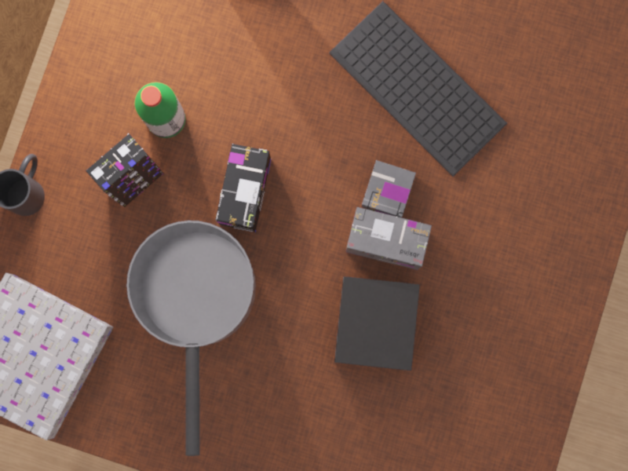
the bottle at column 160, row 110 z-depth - 1.69 m.
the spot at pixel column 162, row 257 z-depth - 1.79 m.
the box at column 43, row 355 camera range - 1.73 m.
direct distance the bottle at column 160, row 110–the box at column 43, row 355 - 0.44 m.
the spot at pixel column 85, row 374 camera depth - 1.75 m.
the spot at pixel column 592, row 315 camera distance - 1.79 m.
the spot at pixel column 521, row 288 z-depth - 1.79 m.
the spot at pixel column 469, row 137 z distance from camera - 1.81 m.
